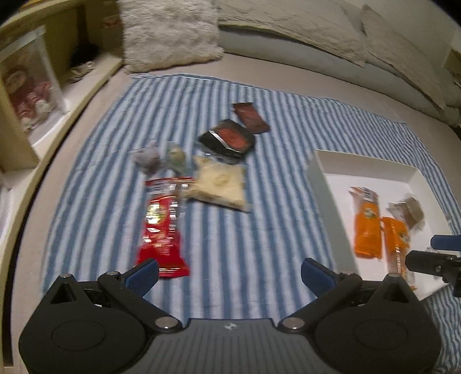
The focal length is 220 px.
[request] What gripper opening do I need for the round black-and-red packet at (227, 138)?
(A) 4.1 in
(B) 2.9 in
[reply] B
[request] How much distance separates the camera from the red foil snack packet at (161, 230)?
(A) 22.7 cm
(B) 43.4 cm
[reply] A
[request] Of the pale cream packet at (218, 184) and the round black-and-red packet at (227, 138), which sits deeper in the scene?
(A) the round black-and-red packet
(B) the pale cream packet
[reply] A
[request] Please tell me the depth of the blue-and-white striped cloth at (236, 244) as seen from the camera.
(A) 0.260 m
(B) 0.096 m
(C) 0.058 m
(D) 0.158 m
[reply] A
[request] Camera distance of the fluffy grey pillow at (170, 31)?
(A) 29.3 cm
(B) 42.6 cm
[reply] B
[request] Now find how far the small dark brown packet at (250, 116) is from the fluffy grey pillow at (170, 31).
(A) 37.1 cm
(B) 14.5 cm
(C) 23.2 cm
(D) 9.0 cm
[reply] A
